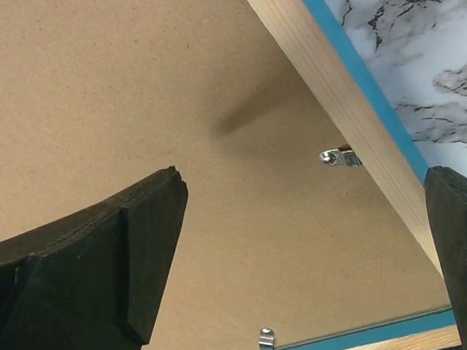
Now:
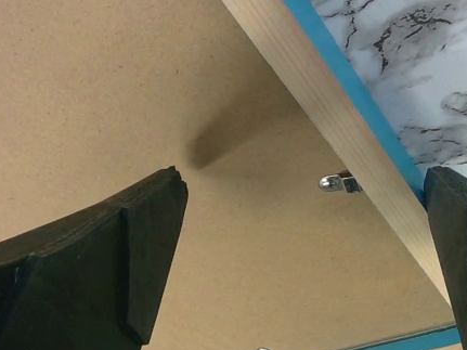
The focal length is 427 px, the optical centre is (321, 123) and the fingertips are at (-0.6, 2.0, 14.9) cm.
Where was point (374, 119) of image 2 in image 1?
[374, 98]
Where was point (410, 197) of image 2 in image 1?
[409, 175]
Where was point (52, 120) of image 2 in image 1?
[72, 94]
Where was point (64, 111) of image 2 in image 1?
[83, 84]
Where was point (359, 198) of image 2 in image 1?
[358, 173]
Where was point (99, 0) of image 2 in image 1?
out of view
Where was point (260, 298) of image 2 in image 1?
[263, 275]
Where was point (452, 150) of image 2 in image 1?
[445, 128]
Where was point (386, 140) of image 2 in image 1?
[386, 118]
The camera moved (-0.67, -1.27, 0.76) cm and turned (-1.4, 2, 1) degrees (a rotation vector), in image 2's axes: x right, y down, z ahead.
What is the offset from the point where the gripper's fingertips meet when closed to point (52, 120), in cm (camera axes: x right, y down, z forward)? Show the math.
Same point in image 1: (72, 94)
Lens distortion: small
With the camera's turn undone = (72, 94) rotated by (1.4, -2, -1) degrees = (51, 87)
Parallax in y = 87 - 120 = -33 px
Pixels from centre = 87 - 123 = -36 px
Depth = (focal length * move down - pixels from centre * move ahead) / parallax = (427 * (-1.27) - (-36) * 0.76) / (-33) = (-542.29 - (-27.36)) / (-33) = -514.93 / (-33) = 15.6 cm
Right of the camera: about -10.0 cm
Down from the camera: about -0.1 cm
Offset = (right, down, depth) - fingertips = (-10.0, -0.1, 15.6) - (-0.6, 2.0, 14.9) = (-9.4, -2.1, 0.7) cm
Is that point where the fingertips would close? no
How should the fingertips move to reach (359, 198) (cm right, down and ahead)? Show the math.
Same point in image 1: (358, 173)
Lens distortion: small
With the camera's turn undone = (358, 173) rotated by (1.4, -2, -1) degrees = (344, 162)
Parallax in y = 162 - 198 = -36 px
Pixels from centre = 162 - 123 = 39 px
Depth = (focal length * move down - pixels from centre * move ahead) / parallax = (427 * (-1.27) - 39 * 0.76) / (-36) = (-542.29 - 29.64) / (-36) = -571.93 / (-36) = 15.9 cm
Right of the camera = (x - centre x) * depth / focal length = (359 - 321) * 15.9 / 427 = 1.4 cm
Down from the camera = (y - centre y) * depth / focal length = (198 - 123) * 15.9 / 427 = 2.8 cm
Offset = (right, down, depth) - fingertips = (1.4, 2.8, 15.9) - (-0.6, 2.0, 14.9) = (2.0, 0.8, 1.0) cm
Is that point where the fingertips would close? maybe
